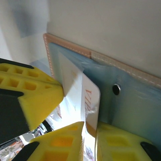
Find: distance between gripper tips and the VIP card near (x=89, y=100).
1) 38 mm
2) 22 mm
2) 22 mm

